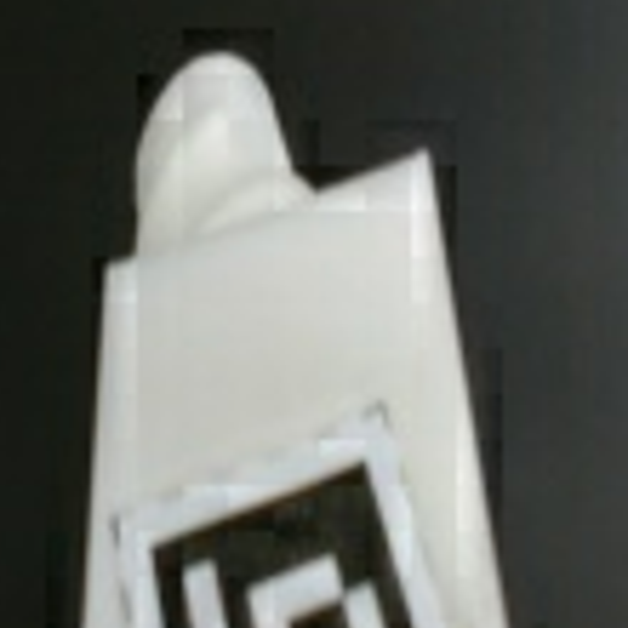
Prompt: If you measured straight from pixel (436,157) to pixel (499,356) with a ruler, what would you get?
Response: 1.1 inches

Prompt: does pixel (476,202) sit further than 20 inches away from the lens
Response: No

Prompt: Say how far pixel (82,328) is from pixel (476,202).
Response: 3.2 inches

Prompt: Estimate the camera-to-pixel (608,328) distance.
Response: 7.2 inches

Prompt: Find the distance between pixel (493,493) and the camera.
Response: 6.9 inches

